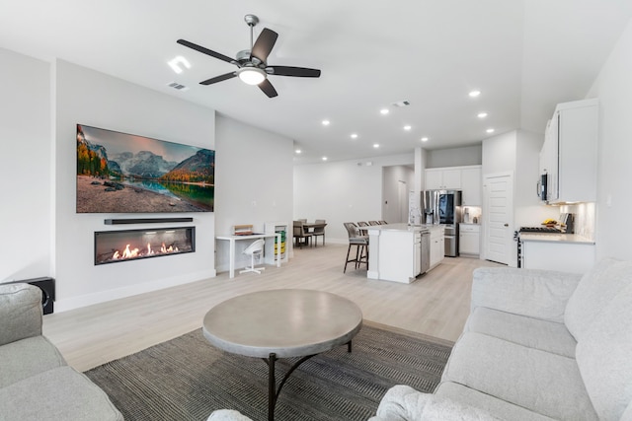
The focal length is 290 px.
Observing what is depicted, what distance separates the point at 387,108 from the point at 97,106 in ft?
14.1

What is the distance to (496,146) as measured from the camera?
22.1ft

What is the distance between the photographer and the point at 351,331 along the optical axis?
1.91m

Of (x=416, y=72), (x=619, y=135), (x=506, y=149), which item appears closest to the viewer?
(x=619, y=135)

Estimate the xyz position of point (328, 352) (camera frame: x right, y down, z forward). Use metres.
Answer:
(0.11, 1.23, 2.49)

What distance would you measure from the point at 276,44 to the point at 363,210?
23.8 ft

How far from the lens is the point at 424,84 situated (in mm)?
3980

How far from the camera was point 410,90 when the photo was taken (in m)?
4.19

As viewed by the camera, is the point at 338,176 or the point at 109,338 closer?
the point at 109,338

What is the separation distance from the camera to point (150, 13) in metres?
2.56

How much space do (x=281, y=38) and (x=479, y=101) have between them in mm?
3342

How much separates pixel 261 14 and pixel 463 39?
2.01m

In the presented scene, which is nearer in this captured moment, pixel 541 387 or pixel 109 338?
pixel 541 387

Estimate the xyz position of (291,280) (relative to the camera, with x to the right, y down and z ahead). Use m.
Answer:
(-0.42, 1.22, 4.99)

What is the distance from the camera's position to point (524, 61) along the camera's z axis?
10.8ft

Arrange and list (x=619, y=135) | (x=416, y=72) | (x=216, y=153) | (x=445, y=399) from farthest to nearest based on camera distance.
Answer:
1. (x=216, y=153)
2. (x=416, y=72)
3. (x=619, y=135)
4. (x=445, y=399)

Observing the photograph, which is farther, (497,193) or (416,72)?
(497,193)

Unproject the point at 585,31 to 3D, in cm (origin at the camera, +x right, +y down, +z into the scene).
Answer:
(241, -161, 258)

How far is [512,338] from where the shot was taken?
67.2 inches

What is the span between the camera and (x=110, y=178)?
3.82 m

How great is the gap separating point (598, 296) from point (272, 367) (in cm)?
183

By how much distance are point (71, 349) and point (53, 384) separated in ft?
5.74

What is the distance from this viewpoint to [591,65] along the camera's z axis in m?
3.23
